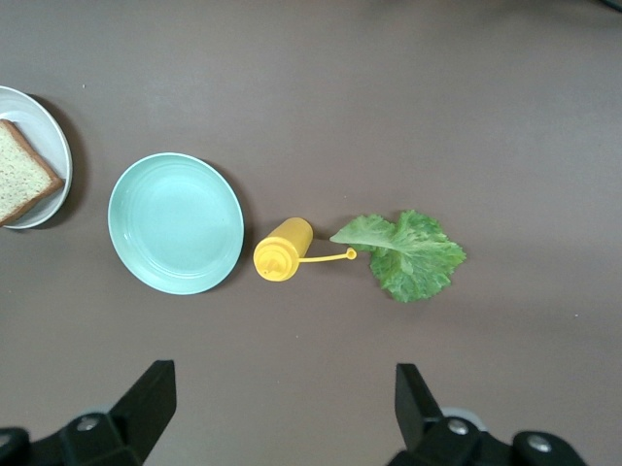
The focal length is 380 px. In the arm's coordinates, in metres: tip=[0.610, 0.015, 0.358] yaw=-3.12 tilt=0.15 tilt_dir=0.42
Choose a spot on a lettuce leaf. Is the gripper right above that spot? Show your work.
Lettuce leaf: pixel (413, 261)
Going straight down, the gripper lands at: (336, 238)
Gap right in the image ≈ 0.099 m
Gap up in the image ≈ -0.034 m
Image right, in the arm's axes = (cos(yaw), sin(yaw)) = (cos(-3.12), sin(-3.12)) = (-1.000, -0.022)
Image up, in the arm's axes = (-sin(yaw), cos(yaw)) = (0.022, -1.000)
Move = gap right × image right + gap up × image up = 0.099 × (-1.000, -0.022) + (-0.034) × (0.022, -1.000) = (-0.100, 0.032) m
Goal = tip + move = (0.610, 0.015) + (-0.100, 0.032) = (0.510, 0.047) m
Distance to move = √((-0.100)² + 0.032²) = 0.105 m
Lined up (within 0.02 m)? 0.105 ≥ 0.02, so no
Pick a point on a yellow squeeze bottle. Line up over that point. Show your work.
Yellow squeeze bottle: pixel (279, 252)
Going straight down, the gripper lands at: (336, 238)
Gap right in the image ≈ -0.050 m
Gap up in the image ≈ 0.005 m (measured parallel to the ground, though from here the point appears below the landing spot)
Image right, in the arm's axes = (cos(yaw), sin(yaw)) = (cos(-3.12), sin(-3.12)) = (-1.000, -0.022)
Image up, in the arm's axes = (-sin(yaw), cos(yaw)) = (0.022, -1.000)
Move = gap right × image right + gap up × image up = -0.050 × (-1.000, -0.022) + 0.005 × (0.022, -1.000) = (0.050, -0.004) m
Goal = tip + move = (0.610, 0.015) + (0.050, -0.004) = (0.660, 0.011) m
Distance to move = √(0.050² + (-0.004)²) = 0.050 m
Lined up before the move (within 0.02 m)? 0.050 ≥ 0.02, so no
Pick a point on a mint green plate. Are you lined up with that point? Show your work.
Mint green plate: pixel (176, 222)
Going straight down, the gripper lands at: (336, 238)
Gap right in the image ≈ -0.231 m
Gap up in the image ≈ 0.014 m
Image right, in the arm's axes = (cos(yaw), sin(yaw)) = (cos(-3.12), sin(-3.12)) = (-1.000, -0.022)
Image up, in the arm's axes = (-sin(yaw), cos(yaw)) = (0.022, -1.000)
Move = gap right × image right + gap up × image up = -0.231 × (-1.000, -0.022) + 0.014 × (0.022, -1.000) = (0.231, -0.009) m
Goal = tip + move = (0.610, 0.015) + (0.231, -0.009) = (0.841, 0.006) m
Distance to move = √(0.231² + (-0.009)²) = 0.231 m
Lined up (within 0.02 m)? 0.231 ≥ 0.02, so no
